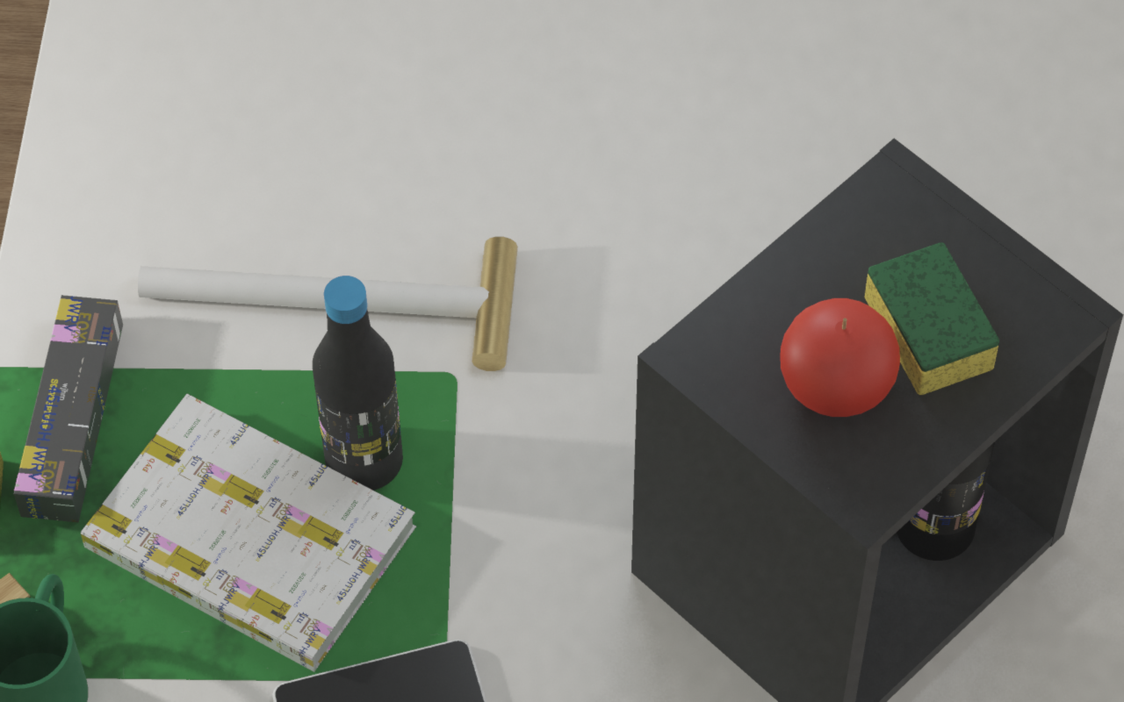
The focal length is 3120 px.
The z-distance from the camera to the box at (68, 409) is 2.38 m.
In this image, the depth of the mug at (39, 649) is roughly 2.31 m.
Along the camera's viewing axis, the book at (249, 531) is 2.34 m out.
The distance between the camera and the sponge at (933, 318) comes out to 2.06 m.
The distance separating the sponge at (933, 318) and the mug at (39, 649) is roughly 0.72 m.
The scene depth at the point at (831, 602) is 2.11 m.
The distance separating the box at (68, 409) and the point at (1041, 374) is roughly 0.76 m.
